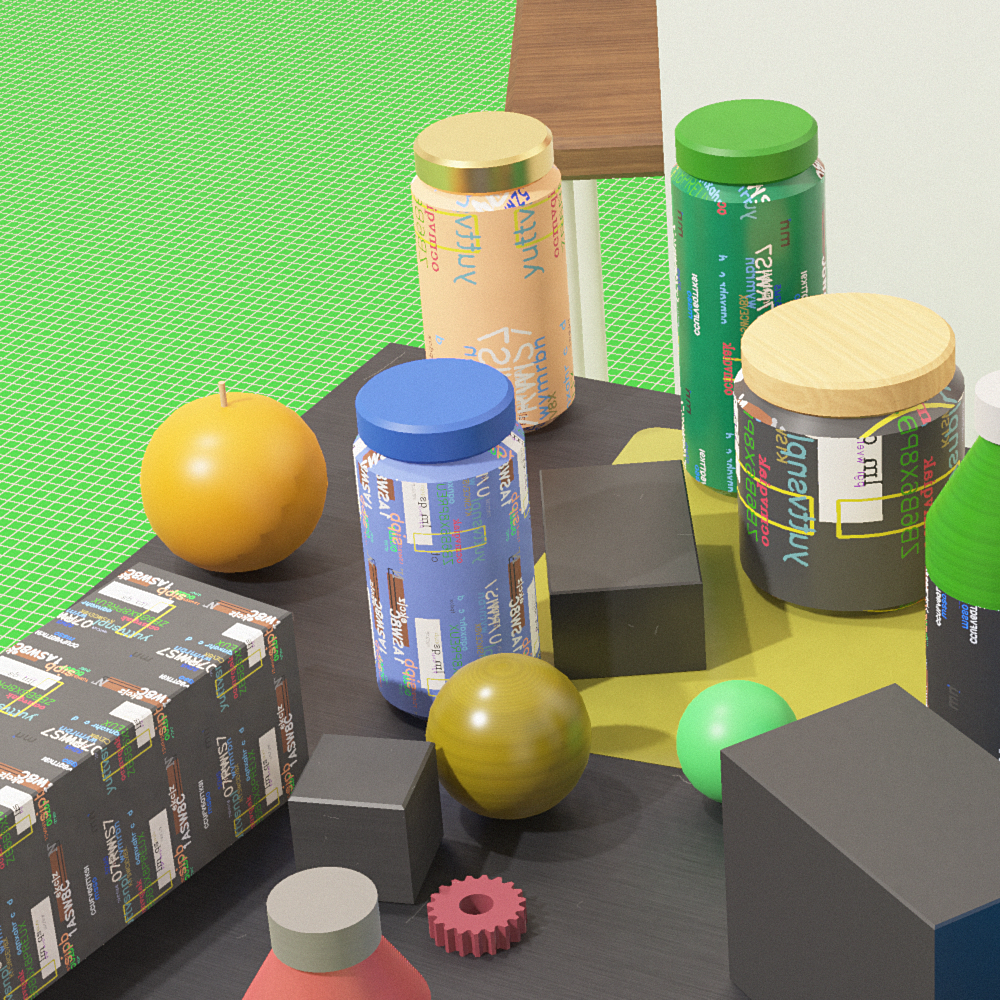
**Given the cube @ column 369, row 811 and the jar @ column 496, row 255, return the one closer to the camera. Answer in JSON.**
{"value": "cube"}

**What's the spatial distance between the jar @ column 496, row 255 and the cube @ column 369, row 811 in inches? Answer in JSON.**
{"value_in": 12.9}

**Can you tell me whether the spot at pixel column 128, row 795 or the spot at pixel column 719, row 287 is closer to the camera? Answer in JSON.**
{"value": "spot at pixel column 128, row 795"}

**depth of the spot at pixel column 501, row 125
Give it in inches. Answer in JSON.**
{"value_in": 51.3}

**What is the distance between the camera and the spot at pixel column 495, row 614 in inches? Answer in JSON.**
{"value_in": 43.9}

